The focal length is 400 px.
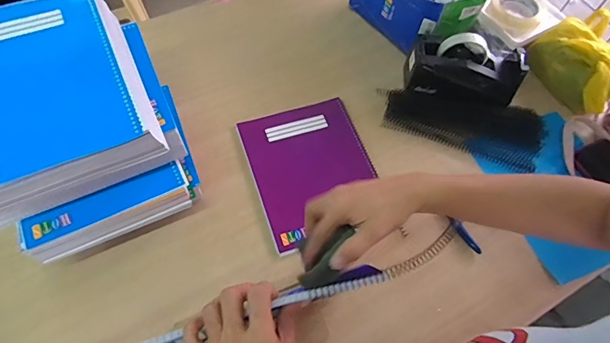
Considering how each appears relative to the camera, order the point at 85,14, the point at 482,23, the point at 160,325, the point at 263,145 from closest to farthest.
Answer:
the point at 85,14
the point at 160,325
the point at 263,145
the point at 482,23

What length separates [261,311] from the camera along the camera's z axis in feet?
1.191

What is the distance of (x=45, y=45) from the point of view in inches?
20.40

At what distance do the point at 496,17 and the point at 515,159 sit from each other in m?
0.336

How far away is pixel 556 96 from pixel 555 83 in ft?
0.135

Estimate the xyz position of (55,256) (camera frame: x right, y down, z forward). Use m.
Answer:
(-0.337, 0.115, 0.541)

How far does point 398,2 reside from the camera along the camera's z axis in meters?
0.805

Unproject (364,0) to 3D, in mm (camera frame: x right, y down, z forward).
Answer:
(132, -380, 891)

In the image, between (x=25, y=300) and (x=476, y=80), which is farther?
(x=476, y=80)

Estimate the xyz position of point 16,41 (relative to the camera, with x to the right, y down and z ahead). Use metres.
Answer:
(-0.370, -0.167, 0.513)

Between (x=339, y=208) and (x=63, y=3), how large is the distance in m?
0.463

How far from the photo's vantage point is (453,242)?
67.5cm

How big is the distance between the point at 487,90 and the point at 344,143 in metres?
0.305

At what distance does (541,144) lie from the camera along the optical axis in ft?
2.592

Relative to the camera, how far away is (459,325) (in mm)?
615

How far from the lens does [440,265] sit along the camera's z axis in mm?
650

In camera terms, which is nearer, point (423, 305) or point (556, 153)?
point (423, 305)

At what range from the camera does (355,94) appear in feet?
2.665

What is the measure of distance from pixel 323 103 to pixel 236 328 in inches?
20.75

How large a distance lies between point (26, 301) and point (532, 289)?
0.792 metres

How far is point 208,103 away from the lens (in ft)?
2.501

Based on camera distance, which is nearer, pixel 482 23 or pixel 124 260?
pixel 124 260

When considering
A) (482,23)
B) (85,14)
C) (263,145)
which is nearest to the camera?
(85,14)
